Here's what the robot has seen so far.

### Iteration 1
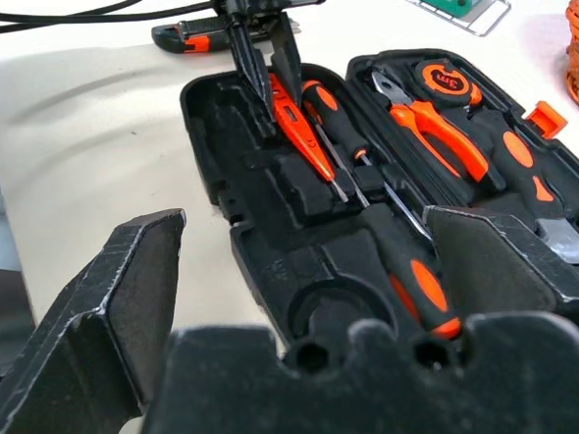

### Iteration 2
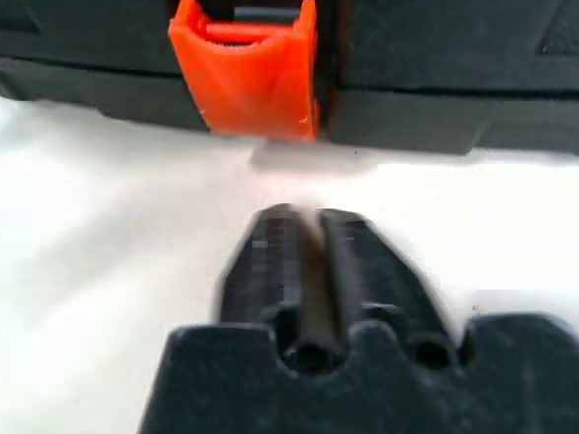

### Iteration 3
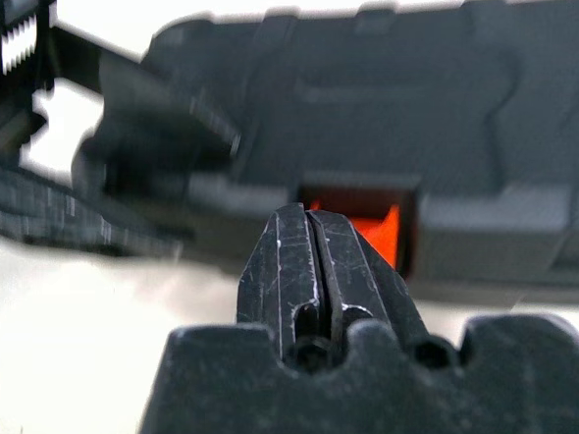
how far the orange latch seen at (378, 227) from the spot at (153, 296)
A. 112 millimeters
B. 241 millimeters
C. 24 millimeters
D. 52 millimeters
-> A
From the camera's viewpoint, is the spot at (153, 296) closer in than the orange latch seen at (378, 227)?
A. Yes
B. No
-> B
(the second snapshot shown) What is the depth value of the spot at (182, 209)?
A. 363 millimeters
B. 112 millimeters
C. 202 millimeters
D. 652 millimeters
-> B
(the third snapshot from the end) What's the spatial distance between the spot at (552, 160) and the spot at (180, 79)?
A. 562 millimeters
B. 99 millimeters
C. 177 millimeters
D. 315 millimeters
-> D
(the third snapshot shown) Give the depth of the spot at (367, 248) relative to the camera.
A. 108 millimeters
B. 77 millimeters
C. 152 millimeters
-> B
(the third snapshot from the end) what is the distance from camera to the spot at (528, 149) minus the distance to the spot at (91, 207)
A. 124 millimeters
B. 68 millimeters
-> B
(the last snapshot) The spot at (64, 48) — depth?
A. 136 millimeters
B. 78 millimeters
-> A
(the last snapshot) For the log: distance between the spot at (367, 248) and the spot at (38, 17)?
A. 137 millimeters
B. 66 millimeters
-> A
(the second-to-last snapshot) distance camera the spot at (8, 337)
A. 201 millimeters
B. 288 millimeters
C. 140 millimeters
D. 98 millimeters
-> D
